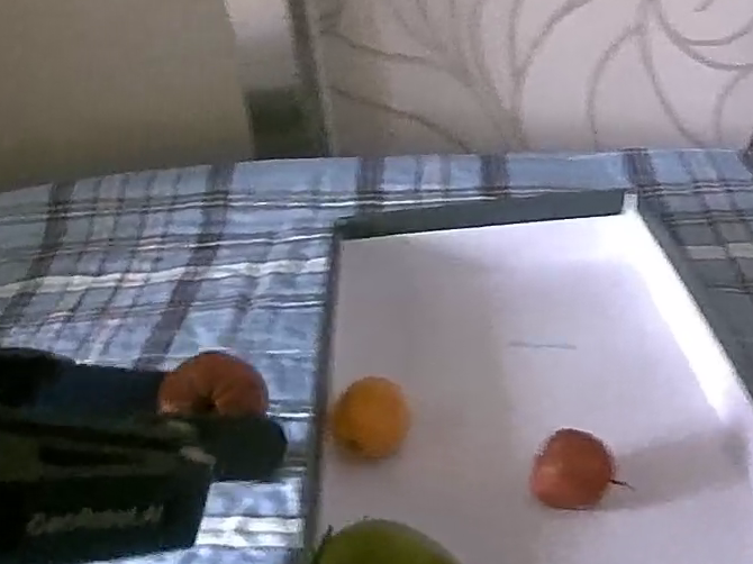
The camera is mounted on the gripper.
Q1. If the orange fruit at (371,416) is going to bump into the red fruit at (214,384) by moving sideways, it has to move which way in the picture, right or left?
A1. left

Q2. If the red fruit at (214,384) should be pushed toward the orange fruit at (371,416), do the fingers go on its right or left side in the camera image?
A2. left

